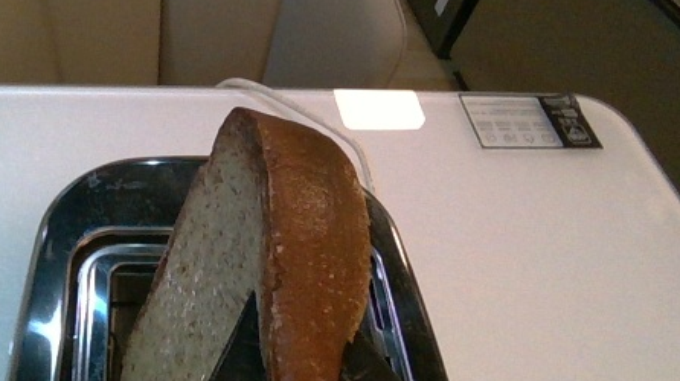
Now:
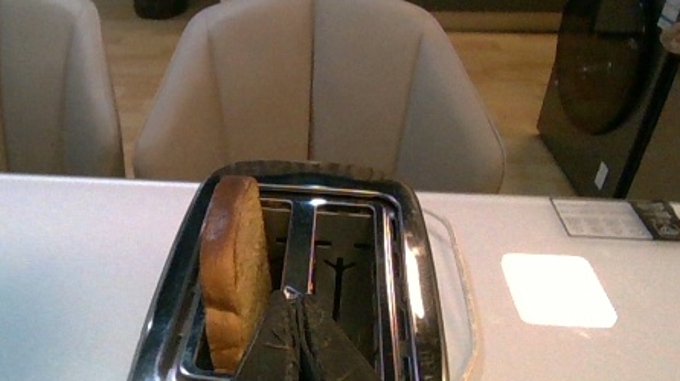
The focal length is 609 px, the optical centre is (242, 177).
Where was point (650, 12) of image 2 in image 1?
out of view
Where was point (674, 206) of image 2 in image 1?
[579, 100]
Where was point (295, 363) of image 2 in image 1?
on the gripper
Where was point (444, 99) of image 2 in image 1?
out of view
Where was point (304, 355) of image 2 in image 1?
on the gripper
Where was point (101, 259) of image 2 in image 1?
out of view
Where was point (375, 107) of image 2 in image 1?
out of view
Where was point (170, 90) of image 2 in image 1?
out of view
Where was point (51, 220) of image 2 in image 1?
out of view
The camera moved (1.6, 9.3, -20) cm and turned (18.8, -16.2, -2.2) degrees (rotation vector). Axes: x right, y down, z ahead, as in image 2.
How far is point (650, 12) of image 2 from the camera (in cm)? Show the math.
Same point in image 1: out of view, so can't triangulate
Depth ≈ 164.9 cm
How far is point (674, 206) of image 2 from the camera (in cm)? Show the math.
Same point in image 1: (579, 100)
Lens distortion: small
Corrected for the turn = (579, 100) rotated by (-18.8, 16.2, 2.2) degrees = (864, 330)
Disparity in x = 864 - 674 = 190 px
Pixels from centre = 864 - 242 = 622 px
Depth = (focal length * move right - pixels from centre * move ahead) / disparity = (609 * 1.6 - 622 * (-20)) / 190 = (974.4 - (-12440)) / 190 = 13414.4 / 190 = 70.6 cm
